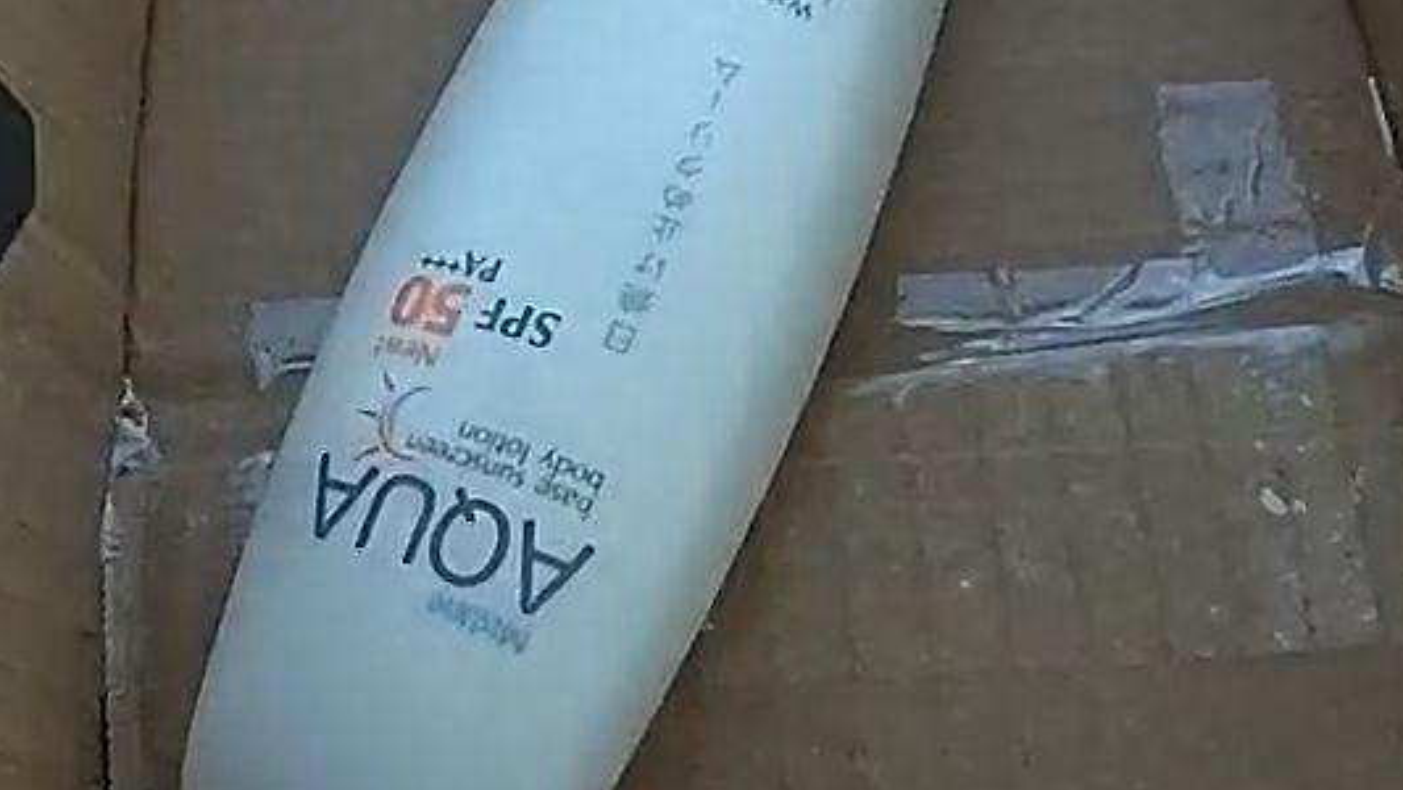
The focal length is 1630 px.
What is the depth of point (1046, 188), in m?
0.182
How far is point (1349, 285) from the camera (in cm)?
17.2
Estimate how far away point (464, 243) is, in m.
0.155
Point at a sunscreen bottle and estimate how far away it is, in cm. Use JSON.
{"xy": [598, 283], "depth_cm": 14.9}
